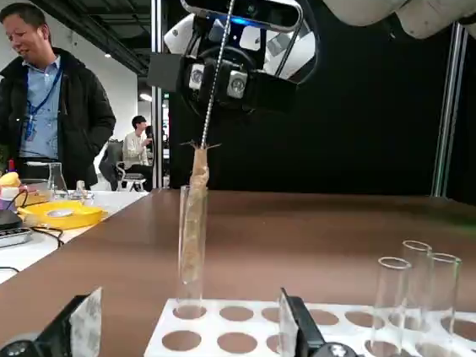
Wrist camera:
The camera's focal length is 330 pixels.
How far ahead along the tool axis is the tubes located at 390,305 from the TCP, in centimeters?
=> about 2.0 centimetres
Sideways move to line up with the tubes located at 390,305, please. In centimeters, please.
=> right: 10.7 centimetres
Checking alignment with the rack located at 219,337: does the arm go left or right?
=> right
In gripper-forward terms, how far away is the rack located at 219,337 from the tips, in centimeters?
=> about 3.5 centimetres
In the gripper's frame, where vertically is the rack located at 219,337 compared with the gripper's line of pointing, in centimeters?
=> down: 4.0 centimetres
